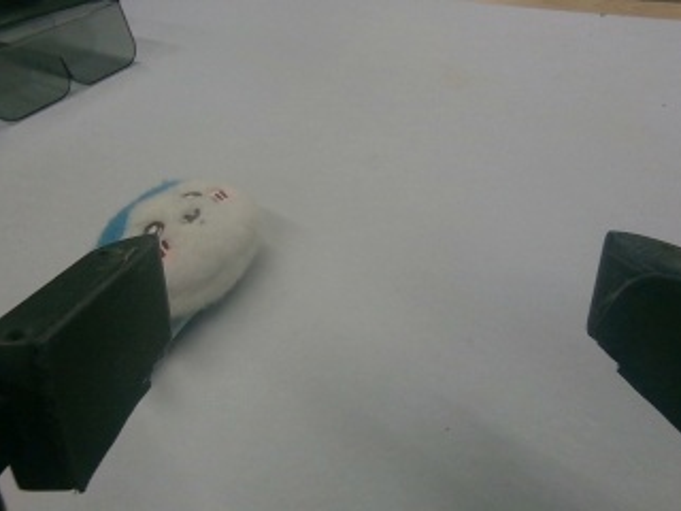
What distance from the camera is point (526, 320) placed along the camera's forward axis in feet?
0.497

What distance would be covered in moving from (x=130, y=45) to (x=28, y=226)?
0.673 ft

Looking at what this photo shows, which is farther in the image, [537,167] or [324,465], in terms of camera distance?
[537,167]

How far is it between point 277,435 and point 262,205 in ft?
0.369

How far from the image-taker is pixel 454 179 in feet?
0.694

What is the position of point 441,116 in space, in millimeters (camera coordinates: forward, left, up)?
(254, -56, 77)

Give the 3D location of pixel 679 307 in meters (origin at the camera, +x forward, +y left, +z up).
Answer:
(0.071, -0.053, -0.008)

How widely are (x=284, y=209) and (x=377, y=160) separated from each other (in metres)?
0.055

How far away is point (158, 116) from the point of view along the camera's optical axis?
11.80 inches

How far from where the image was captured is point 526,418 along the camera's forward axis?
12.8 centimetres

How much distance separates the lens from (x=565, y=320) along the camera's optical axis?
0.150 m

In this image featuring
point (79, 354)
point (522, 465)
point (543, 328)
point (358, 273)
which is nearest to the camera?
point (79, 354)

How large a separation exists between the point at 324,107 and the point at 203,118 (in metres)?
0.076

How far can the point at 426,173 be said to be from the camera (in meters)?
0.218

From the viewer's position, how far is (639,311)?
0.077 metres

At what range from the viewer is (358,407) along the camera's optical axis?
0.137 meters

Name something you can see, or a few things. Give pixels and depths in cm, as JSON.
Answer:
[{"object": "toy", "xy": [198, 241], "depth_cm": 15.9}]

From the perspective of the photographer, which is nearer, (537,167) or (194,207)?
(194,207)
